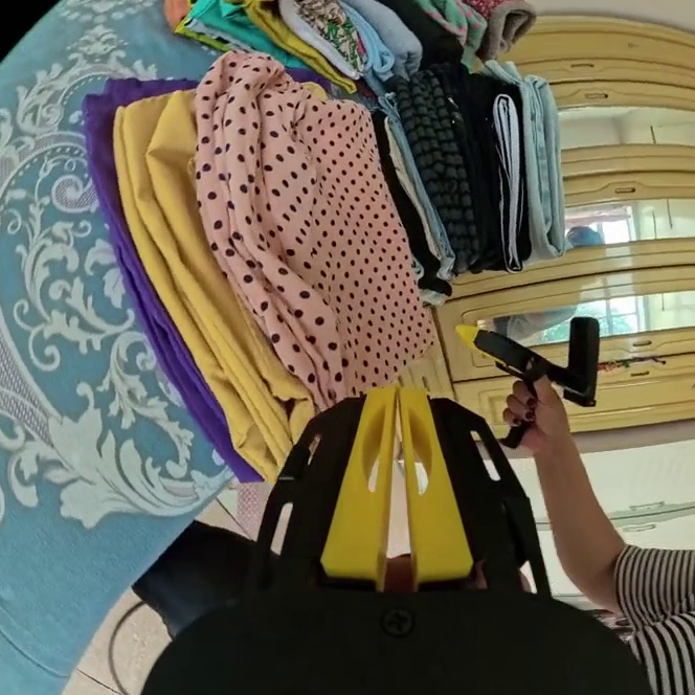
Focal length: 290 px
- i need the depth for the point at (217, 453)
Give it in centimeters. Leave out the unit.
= 25.4
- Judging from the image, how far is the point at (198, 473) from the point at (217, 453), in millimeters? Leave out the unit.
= 26
